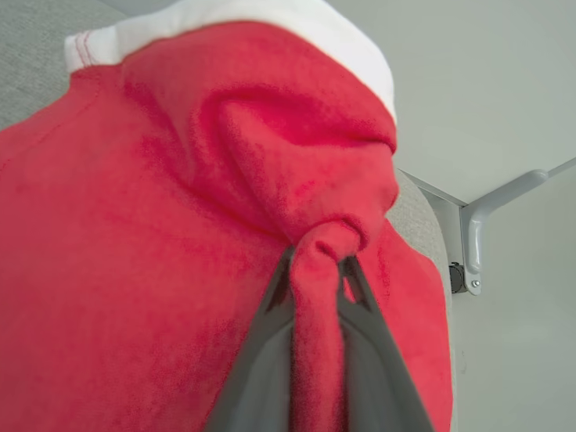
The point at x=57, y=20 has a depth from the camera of 217 millimetres.
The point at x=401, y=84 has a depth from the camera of 600 millimetres.
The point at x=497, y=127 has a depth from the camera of 645 millimetres.
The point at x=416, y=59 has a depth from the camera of 558 millimetres.
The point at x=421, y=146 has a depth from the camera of 707 millimetres.
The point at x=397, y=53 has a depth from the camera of 553 millimetres.
